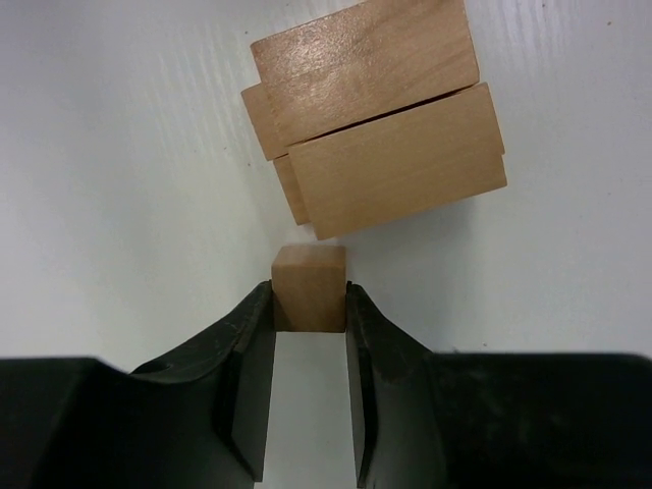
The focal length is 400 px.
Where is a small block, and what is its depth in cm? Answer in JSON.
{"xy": [308, 286], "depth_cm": 13.4}
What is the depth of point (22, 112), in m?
0.148
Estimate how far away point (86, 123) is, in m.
0.148
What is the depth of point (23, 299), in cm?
16.8
